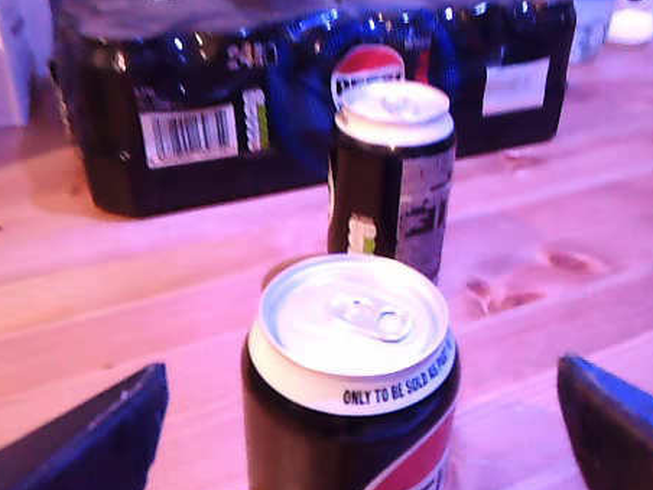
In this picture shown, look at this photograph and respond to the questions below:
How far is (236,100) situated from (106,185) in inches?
4.04

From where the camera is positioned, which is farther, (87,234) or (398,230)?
(87,234)

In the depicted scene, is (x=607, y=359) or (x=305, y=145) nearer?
(x=607, y=359)

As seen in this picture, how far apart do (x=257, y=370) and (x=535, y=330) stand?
0.223 metres

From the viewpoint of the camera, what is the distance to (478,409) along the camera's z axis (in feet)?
1.007

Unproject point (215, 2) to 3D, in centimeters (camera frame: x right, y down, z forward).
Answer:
(-7.9, -17.5, 47.1)

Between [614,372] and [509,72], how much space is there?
270mm

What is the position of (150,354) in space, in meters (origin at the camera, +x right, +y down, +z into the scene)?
(-0.089, 0.056, 0.336)

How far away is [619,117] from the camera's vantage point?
0.617 meters

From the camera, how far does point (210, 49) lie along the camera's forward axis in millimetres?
413

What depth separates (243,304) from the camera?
371mm

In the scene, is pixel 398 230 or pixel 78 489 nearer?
pixel 78 489

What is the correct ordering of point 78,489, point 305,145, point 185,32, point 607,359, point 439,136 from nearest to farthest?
point 78,489
point 439,136
point 607,359
point 185,32
point 305,145

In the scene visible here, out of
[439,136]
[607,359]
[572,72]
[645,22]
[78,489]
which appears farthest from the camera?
[645,22]

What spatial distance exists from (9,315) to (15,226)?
0.099 metres

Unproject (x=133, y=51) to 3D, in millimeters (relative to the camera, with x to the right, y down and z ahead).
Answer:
(-115, -116, 393)

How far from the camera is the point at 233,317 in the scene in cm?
36.1

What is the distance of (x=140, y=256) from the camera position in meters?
0.409

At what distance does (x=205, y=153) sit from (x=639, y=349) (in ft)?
0.946

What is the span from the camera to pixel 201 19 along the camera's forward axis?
0.432 metres

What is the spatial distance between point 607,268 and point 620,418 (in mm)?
329

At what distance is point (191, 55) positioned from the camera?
1.341 ft

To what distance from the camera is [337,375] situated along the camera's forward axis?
16.6 cm
